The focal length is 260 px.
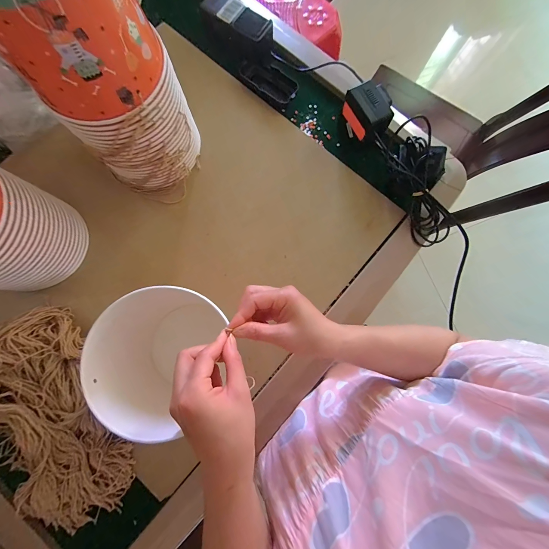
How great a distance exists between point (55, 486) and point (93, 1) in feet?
1.783

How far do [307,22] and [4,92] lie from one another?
73.3 centimetres

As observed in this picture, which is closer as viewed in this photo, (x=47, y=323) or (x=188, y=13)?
(x=47, y=323)

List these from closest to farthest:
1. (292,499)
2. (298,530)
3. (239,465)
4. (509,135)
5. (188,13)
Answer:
(239,465) → (298,530) → (292,499) → (188,13) → (509,135)

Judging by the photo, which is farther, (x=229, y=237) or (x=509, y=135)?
(x=509, y=135)

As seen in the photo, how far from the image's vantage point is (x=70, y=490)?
1.133 feet

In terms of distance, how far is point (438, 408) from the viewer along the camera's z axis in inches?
10.21

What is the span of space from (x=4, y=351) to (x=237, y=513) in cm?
35.8

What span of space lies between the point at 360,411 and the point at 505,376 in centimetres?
15.5

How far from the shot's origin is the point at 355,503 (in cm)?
24.7

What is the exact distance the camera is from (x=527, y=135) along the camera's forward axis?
685 mm

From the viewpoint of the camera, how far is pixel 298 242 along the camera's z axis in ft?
1.429

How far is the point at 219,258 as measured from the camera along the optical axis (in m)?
0.429

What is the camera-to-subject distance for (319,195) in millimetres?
442

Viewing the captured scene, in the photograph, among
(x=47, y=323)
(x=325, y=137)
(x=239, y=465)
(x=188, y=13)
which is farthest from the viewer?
(x=188, y=13)

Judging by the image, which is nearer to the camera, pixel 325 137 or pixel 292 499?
pixel 292 499

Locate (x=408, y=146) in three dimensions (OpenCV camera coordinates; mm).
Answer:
(212, -201, 402)

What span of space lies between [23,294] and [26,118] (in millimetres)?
305

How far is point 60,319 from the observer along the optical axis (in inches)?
15.17

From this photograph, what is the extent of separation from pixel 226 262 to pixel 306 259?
5.25 inches

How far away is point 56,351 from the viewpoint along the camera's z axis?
0.362 meters

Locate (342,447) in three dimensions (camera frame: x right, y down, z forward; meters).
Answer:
(0.081, 0.205, 0.303)

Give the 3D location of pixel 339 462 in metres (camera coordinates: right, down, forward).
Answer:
(0.073, 0.213, 0.289)
